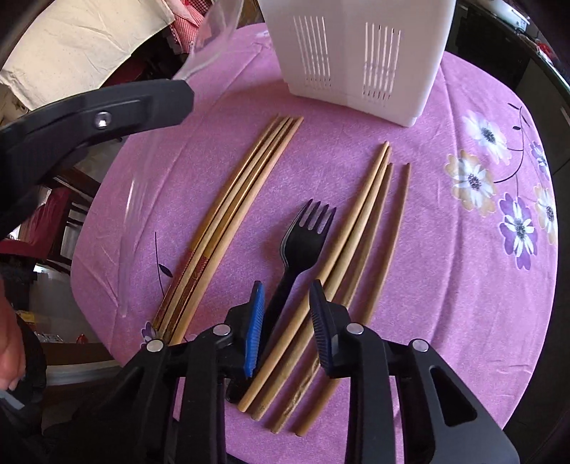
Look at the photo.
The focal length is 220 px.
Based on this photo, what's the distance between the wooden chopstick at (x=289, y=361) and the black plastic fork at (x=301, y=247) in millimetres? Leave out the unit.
78

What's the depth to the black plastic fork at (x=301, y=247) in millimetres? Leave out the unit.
148

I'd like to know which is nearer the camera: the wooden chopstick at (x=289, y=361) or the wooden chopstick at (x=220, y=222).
wooden chopstick at (x=289, y=361)

